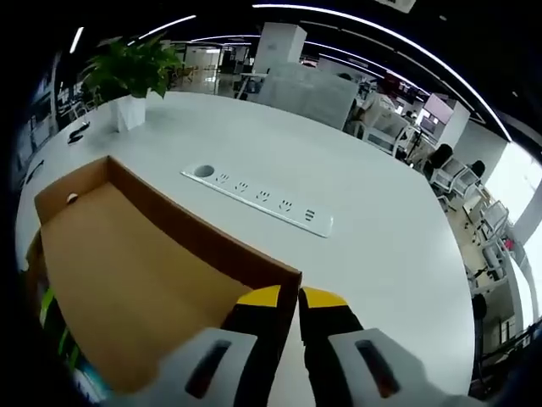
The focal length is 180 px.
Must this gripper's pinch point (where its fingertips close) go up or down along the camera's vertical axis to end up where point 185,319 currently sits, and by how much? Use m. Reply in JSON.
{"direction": "down", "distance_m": 0.037}

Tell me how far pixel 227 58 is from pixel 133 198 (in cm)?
597.7

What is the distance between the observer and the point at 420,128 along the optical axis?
7.305 feet

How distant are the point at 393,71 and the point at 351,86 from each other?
4.97 m

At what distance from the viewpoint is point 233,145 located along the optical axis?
406mm

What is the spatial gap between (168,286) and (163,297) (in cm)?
1.3

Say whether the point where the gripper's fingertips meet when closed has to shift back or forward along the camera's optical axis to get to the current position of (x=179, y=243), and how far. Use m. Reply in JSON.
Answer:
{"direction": "forward", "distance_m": 0.027}

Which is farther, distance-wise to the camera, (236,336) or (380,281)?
(380,281)

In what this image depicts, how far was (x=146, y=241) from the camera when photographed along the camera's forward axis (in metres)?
0.15

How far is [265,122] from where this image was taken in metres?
0.57

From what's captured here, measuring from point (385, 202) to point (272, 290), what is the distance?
38.8cm

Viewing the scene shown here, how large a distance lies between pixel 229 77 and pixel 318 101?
5042 millimetres

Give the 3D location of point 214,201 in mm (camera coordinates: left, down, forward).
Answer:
(114, -9, 267)

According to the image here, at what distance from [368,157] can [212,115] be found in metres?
0.58

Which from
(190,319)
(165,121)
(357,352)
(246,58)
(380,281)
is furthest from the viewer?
(246,58)

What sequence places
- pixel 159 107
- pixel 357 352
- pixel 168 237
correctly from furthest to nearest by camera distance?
pixel 159 107 → pixel 168 237 → pixel 357 352

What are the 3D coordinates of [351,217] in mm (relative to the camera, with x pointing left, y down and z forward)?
(-120, 20, 317)

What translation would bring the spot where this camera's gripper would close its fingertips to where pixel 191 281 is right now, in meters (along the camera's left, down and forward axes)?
(0.097, 0.012, 0.006)

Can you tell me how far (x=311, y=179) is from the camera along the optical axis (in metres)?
0.37

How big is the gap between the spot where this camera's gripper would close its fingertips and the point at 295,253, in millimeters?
108

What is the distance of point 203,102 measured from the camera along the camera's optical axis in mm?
664

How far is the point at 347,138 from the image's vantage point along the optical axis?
66.1cm

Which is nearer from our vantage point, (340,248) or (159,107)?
(340,248)

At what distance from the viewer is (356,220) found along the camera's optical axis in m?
0.32

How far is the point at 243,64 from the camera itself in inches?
154.30

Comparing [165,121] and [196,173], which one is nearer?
[196,173]

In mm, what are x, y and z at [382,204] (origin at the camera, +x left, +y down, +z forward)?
(-225, -5, 376)
